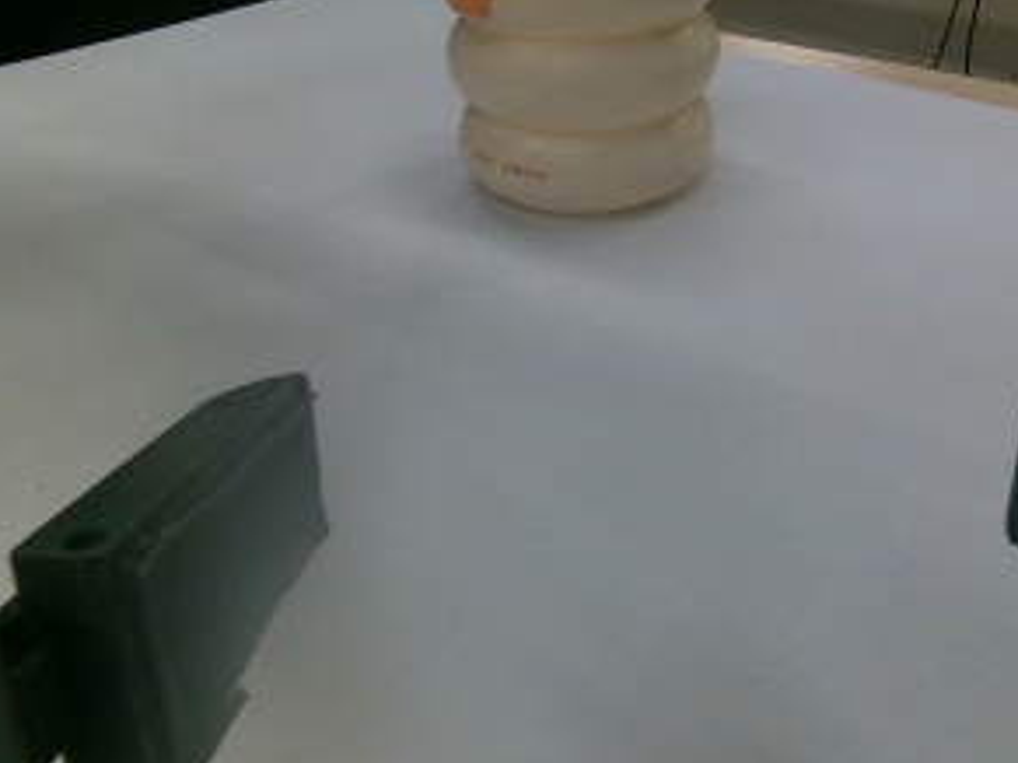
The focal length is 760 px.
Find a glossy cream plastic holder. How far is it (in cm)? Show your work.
Pixel: (585, 82)
Edges: (453, 75), (711, 75)
Size in pixels = 711 - 453 = 258 px
Physical size: about 9.3 cm
Distance = focal length * physical size / size in pixels = 760 * 9.3 / 258 = 27.4 cm
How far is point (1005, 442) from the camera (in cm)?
18.9
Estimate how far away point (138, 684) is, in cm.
6.0
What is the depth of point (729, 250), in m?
0.268
